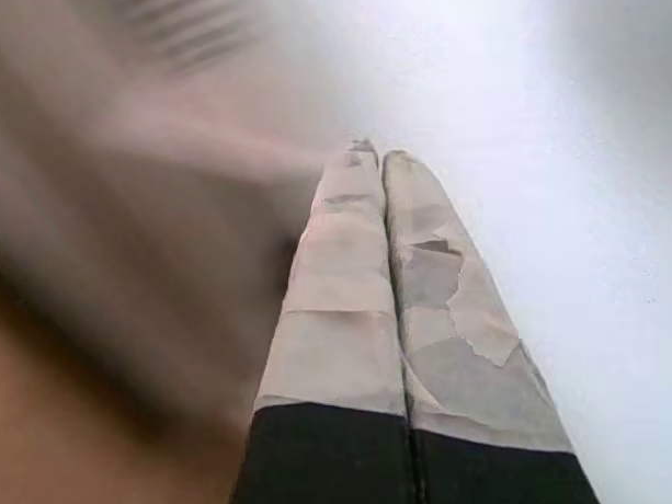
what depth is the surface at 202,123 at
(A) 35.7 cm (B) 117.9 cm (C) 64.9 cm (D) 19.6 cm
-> (C) 64.9 cm
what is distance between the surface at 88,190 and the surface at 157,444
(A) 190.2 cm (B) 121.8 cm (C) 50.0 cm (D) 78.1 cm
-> (C) 50.0 cm
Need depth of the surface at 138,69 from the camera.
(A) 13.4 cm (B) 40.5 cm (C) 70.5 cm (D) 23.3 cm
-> (C) 70.5 cm
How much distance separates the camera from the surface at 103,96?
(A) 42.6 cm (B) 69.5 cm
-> (B) 69.5 cm
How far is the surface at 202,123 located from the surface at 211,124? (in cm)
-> 1.5 cm.
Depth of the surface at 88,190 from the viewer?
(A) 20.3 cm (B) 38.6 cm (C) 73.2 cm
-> (C) 73.2 cm
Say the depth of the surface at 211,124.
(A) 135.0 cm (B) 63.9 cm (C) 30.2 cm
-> (B) 63.9 cm
